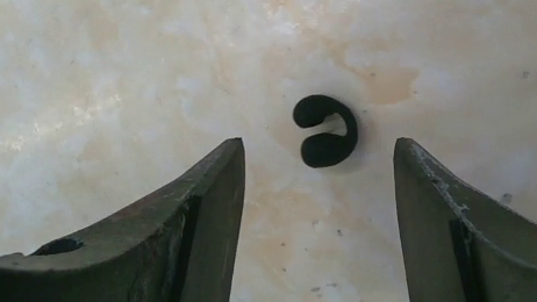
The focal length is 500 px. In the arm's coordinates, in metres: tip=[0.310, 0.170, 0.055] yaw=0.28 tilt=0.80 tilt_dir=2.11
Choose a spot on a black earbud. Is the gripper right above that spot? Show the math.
Black earbud: pixel (327, 148)
Spot straight below the gripper: (348, 127)
Error right in the image ≈ -0.007 m
Error up in the image ≈ -0.007 m
Image right, in the arm's axes = (cos(yaw), sin(yaw)) = (cos(0.28), sin(0.28)) = (0.961, 0.276)
Image up, in the arm's axes = (-sin(yaw), cos(yaw)) = (-0.276, 0.961)
Move = error right * image right + error up * image up = -0.007 * (0.961, 0.276) + (-0.007) * (-0.276, 0.961) = (-0.005, -0.009) m
New position = tip + move = (0.310, 0.170) + (-0.005, -0.009) = (0.305, 0.161) m
Distance to move = sqrt((-0.005)^2 + (-0.009)^2) = 0.010 m
Lined up (within 0.02 m)? 0.010 < 0.02, so yes
